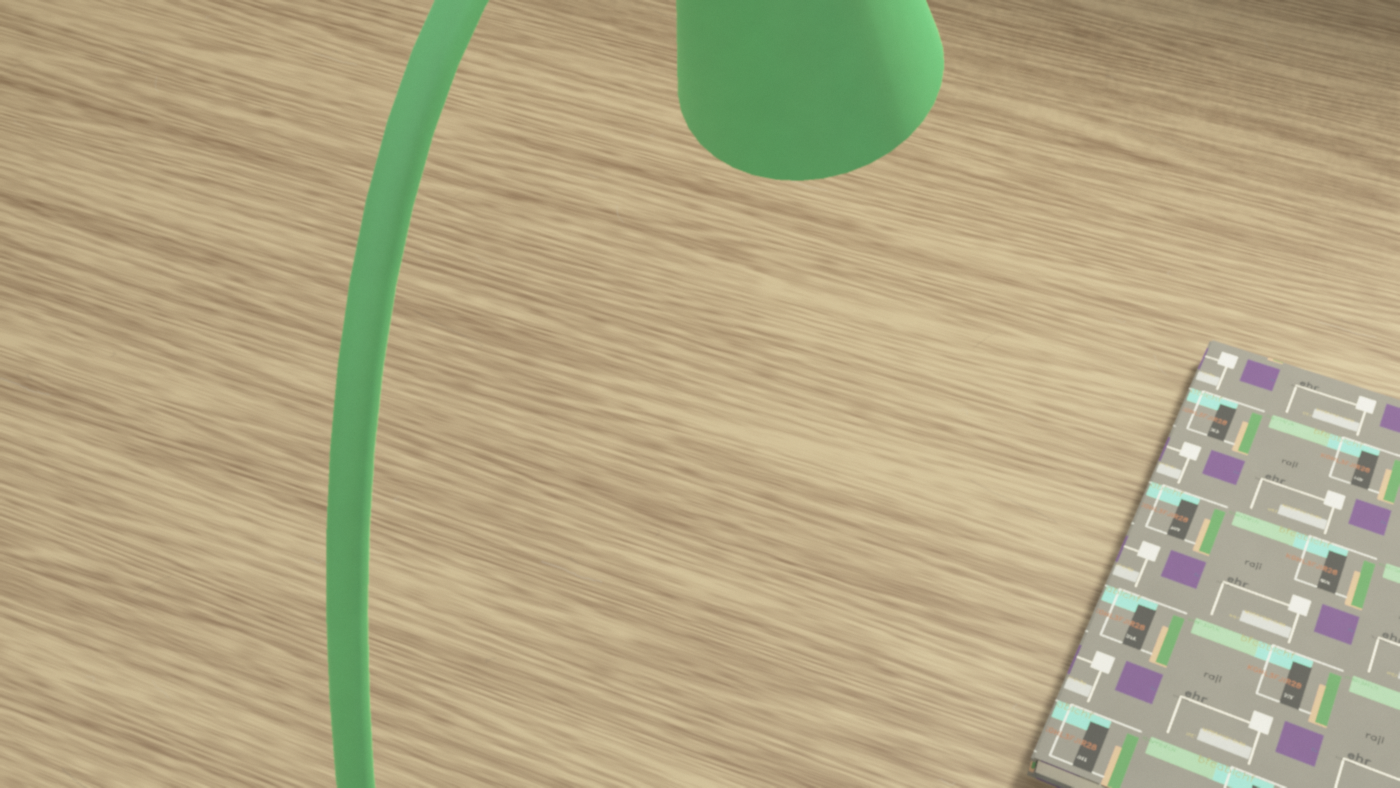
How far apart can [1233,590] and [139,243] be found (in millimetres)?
526

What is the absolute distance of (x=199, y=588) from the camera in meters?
0.733

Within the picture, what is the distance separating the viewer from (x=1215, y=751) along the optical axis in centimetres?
66.9

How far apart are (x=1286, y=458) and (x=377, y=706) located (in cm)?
38.8

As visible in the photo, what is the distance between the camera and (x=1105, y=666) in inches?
27.37

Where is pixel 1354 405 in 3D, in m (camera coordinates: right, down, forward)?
(0.283, 0.005, 0.792)

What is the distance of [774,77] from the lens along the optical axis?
45.3 cm

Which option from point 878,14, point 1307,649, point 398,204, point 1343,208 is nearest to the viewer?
point 398,204

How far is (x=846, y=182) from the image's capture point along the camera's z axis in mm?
914

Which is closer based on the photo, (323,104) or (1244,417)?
(1244,417)

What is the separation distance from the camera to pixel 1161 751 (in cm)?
66.9

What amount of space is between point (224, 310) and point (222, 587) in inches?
6.46

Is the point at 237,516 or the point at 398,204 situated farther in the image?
the point at 237,516

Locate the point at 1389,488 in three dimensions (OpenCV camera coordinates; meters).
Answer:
(0.286, 0.039, 0.759)

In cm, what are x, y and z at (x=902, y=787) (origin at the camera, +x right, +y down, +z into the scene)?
(7.4, 14.4, 67.2)

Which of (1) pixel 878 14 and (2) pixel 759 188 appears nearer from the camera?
(1) pixel 878 14

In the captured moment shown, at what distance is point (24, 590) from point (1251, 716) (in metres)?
0.479

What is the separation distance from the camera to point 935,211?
0.899 m

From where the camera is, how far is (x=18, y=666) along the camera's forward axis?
70.6 cm

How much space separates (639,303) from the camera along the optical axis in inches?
33.53

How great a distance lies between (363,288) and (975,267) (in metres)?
0.538

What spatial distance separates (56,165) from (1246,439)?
1.929 feet

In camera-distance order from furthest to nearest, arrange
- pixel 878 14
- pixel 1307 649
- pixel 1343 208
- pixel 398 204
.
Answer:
pixel 1343 208 > pixel 1307 649 > pixel 878 14 > pixel 398 204
